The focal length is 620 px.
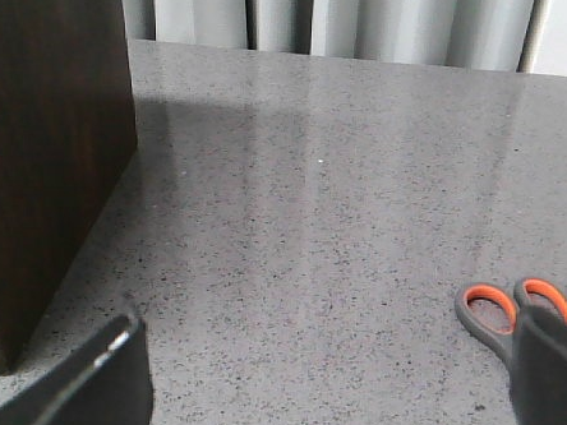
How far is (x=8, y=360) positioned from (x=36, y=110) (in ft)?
0.444

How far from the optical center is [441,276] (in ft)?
1.419

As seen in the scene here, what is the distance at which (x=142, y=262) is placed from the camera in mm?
437

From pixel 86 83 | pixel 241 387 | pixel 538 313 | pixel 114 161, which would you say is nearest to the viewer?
pixel 538 313

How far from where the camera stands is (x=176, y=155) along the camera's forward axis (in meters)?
0.551

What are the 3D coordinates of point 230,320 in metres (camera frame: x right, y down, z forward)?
(-0.032, 0.067, 0.394)

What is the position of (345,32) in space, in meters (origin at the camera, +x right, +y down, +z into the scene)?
(0.074, -0.217, 0.743)

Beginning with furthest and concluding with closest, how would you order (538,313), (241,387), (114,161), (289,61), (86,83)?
(289,61)
(114,161)
(86,83)
(241,387)
(538,313)

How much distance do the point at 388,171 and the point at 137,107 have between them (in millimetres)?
255

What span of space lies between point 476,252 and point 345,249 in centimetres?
9.8

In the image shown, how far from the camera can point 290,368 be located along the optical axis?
36.6 cm

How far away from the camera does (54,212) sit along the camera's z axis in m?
0.393

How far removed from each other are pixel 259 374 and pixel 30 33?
0.727 feet

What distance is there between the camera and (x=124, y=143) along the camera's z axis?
52.3 centimetres

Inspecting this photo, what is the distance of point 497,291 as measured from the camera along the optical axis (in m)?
0.405

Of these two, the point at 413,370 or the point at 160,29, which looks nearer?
the point at 413,370

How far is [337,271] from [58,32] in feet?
0.755

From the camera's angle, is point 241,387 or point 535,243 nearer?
point 241,387

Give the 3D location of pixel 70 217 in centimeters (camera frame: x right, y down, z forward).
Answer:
(-13.7, 0.3, 42.0)

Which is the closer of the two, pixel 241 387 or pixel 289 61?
pixel 241 387

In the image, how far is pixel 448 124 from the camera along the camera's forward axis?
615mm

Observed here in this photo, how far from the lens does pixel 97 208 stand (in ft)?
1.540

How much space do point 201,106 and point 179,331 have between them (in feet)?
0.974
